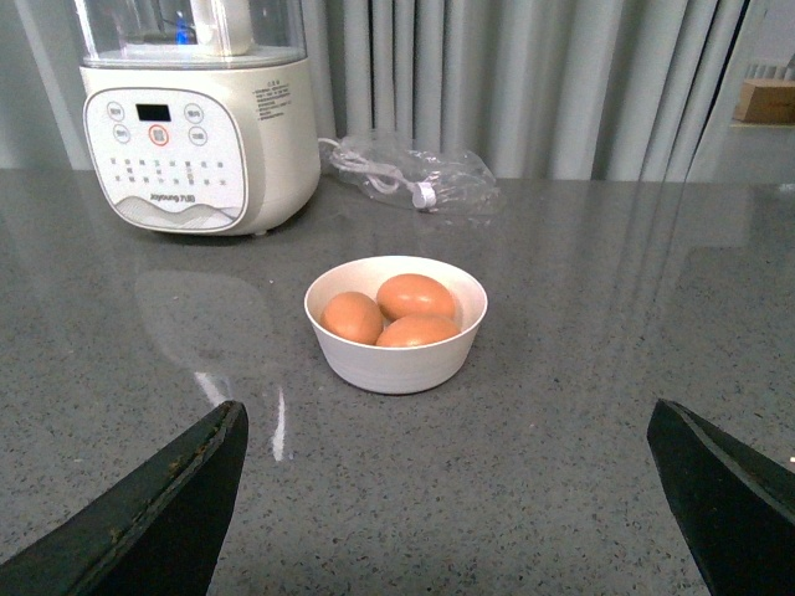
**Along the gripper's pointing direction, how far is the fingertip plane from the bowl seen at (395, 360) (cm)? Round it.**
15 cm

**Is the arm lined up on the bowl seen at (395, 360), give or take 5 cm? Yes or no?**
no

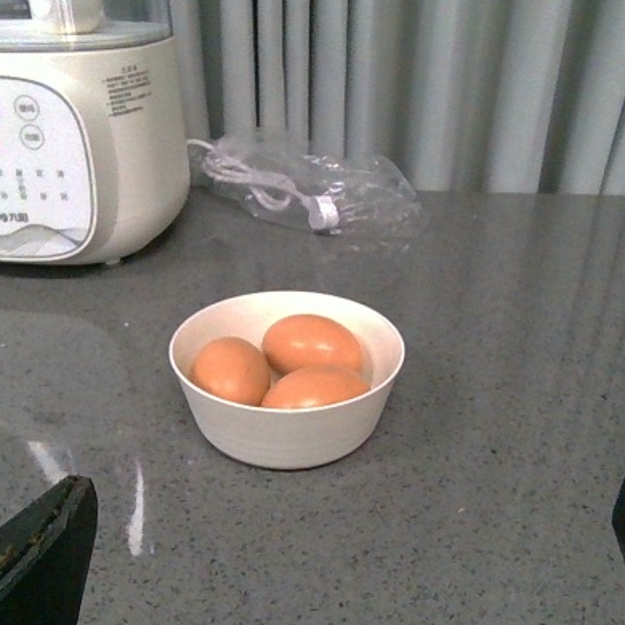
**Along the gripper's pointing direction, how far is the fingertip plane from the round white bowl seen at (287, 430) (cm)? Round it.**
15 cm

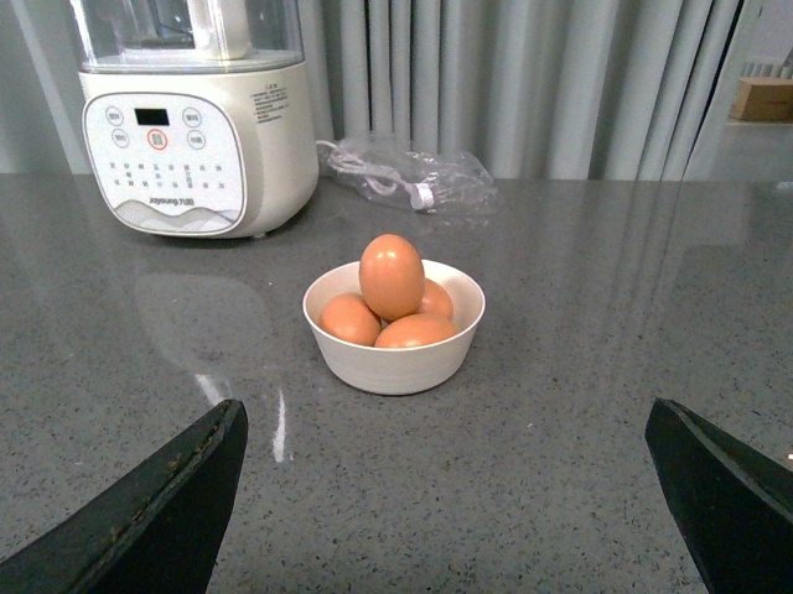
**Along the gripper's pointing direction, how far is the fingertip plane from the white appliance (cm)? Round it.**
37 cm

